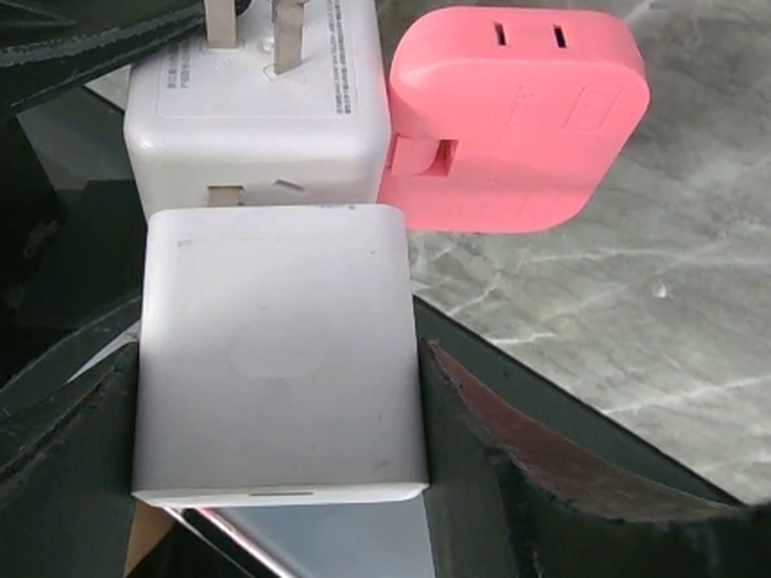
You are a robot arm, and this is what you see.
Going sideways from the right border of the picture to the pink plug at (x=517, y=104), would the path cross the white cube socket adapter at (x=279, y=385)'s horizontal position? no
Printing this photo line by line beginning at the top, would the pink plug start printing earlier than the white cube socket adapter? yes
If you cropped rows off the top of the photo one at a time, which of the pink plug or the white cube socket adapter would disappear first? the pink plug
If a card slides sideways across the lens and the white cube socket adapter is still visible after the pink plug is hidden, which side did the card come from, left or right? right
